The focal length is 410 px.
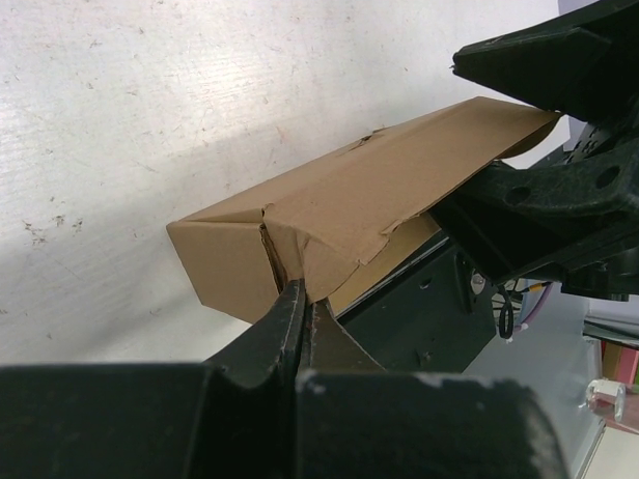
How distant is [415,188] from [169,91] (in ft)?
0.472

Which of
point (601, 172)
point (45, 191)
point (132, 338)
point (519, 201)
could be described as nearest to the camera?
point (601, 172)

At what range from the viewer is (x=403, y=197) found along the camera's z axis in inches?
5.83

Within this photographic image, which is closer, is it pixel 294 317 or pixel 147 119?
pixel 294 317

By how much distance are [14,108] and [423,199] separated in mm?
174

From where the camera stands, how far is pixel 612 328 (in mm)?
663

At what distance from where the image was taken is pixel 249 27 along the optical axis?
24.6 cm

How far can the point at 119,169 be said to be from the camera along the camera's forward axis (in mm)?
201

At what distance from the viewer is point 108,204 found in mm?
198

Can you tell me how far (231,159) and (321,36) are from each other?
0.115 metres

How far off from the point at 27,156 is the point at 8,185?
0.048ft

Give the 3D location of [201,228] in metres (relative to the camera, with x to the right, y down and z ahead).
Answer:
(-0.052, -0.005, 0.182)

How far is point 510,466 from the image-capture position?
0.028 m

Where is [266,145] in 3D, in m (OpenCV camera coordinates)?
(-0.033, -0.059, 0.257)

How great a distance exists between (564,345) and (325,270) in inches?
25.99

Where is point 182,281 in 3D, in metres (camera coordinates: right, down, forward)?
(-0.076, 0.023, 0.224)

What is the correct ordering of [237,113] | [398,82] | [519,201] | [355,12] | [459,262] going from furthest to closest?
[459,262]
[398,82]
[355,12]
[237,113]
[519,201]

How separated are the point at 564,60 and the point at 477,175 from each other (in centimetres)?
7.7

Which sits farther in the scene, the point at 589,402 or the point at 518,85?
the point at 589,402

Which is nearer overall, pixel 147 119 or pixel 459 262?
pixel 147 119

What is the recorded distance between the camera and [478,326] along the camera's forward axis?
1.461ft

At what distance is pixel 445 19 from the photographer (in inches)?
15.09

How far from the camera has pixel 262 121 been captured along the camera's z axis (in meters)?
0.255
